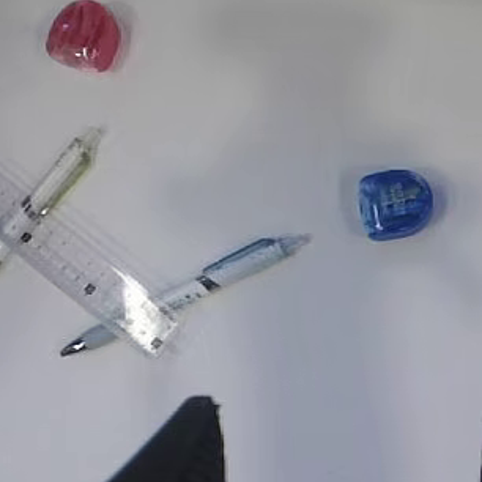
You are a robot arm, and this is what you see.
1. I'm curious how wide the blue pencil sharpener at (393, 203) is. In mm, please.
41 mm
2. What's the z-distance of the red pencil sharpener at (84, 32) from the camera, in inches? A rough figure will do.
18 in
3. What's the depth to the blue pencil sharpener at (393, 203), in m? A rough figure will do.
0.42 m
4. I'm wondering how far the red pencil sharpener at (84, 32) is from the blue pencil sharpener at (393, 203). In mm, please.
213 mm
